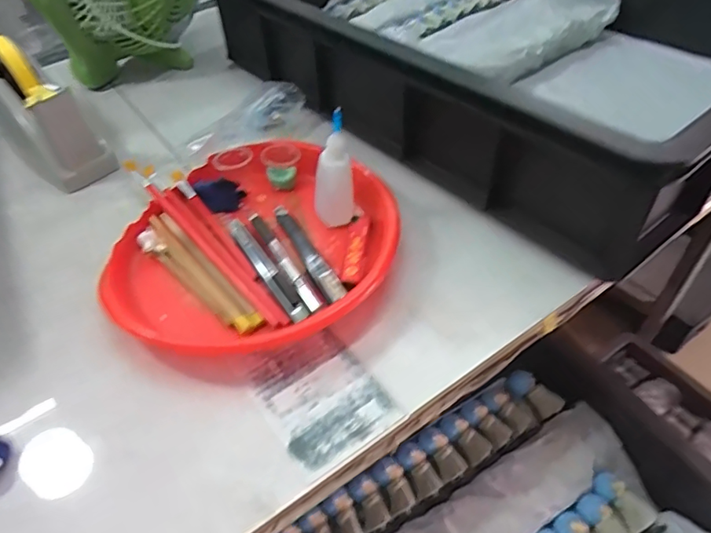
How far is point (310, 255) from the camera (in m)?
0.448
